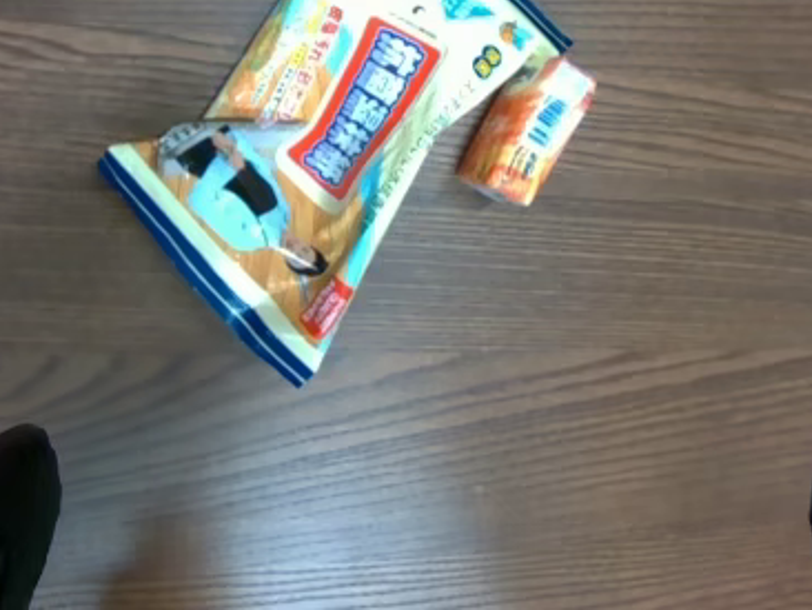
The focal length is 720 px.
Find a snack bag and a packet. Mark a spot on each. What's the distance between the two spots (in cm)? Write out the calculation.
Snack bag: pixel (265, 189), depth ≈ 32.8 cm
Packet: pixel (540, 107), depth ≈ 35.6 cm
Gap in the image plane ≈ 13.6 cm
Depth gap = 35.6 − 32.8 = 2.8 cm
Distance = √(gap in the image plane² + depth gap²) = √(13.6² + 2.8²) = 13.9 cm
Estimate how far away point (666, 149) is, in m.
0.428
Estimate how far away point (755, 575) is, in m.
0.467
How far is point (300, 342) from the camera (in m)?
0.341
